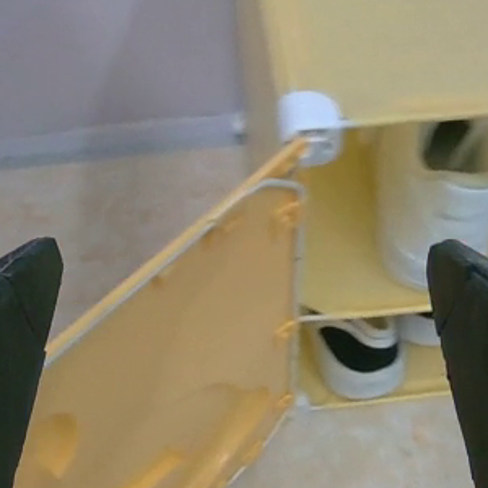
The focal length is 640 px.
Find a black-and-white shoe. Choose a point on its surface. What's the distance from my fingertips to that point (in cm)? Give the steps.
Where the fingertips would meet: at (245, 257), depth: about 14.9 cm
Black-and-white shoe: at (360, 360), depth: about 51.9 cm
Ahead = object depth - fingertip depth = 51.9 - 14.9 = 37.0 cm
Right of the fingertips: about 9.7 cm
Down from the fingertips: about 13.2 cm
Straight-line distance = sqrt(ahead^2 + right^2 + down^2) = sqrt(37.0^2 + 9.7^2 + 13.2^2) = 40.5 cm
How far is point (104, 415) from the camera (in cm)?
27.9
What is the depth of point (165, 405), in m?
0.338
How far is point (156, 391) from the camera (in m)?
0.311
